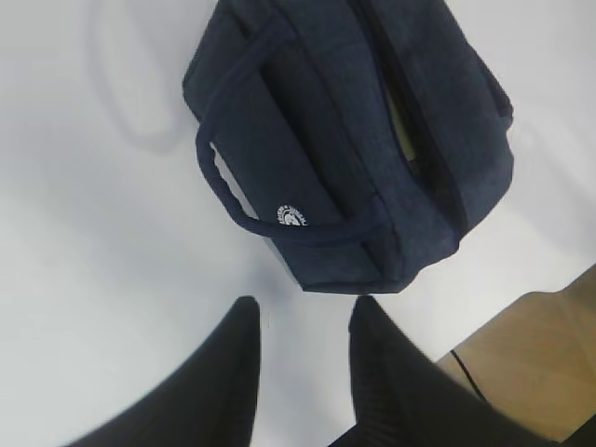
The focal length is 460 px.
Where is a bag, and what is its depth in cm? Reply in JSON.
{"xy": [357, 120], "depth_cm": 26.5}
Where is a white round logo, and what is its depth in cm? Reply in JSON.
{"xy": [289, 216], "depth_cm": 35.7}
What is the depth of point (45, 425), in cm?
35.8
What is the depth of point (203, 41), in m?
0.353
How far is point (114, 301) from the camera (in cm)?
38.3
